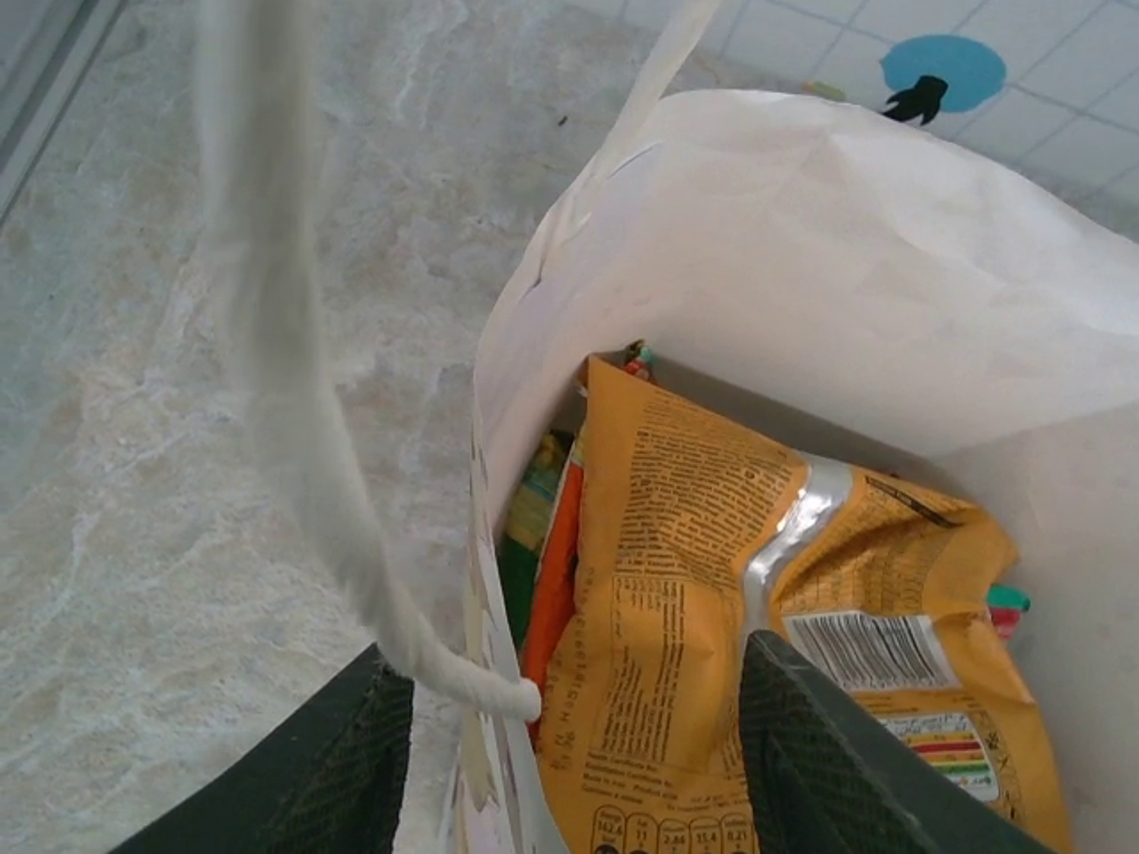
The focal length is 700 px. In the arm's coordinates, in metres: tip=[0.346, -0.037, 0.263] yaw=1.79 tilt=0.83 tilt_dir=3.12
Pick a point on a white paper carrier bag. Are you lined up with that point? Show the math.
White paper carrier bag: pixel (808, 249)
Where the gripper would land if lowered straight down: (440, 665)
Gap right in the picture ~ 0.070 m
Gap up in the picture ~ 0.098 m
Picture right, in the arm's axes = (cos(yaw), sin(yaw)) = (cos(1.79), sin(1.79)) = (-0.217, 0.976)
Picture up, in the arm's axes = (-sin(yaw), cos(yaw)) = (-0.976, -0.217)
Move = gap right * picture right + gap up * picture up = 0.070 * (-0.217, 0.976) + 0.098 * (-0.976, -0.217) = (-0.111, 0.047) m
Goal = tip + move = (0.346, -0.037) + (-0.111, 0.047) = (0.235, 0.010) m
Length of the move = sqrt((-0.111)**2 + 0.047**2) = 0.121 m
Lined up (within 0.02 m)? 0.121 >= 0.02, so no
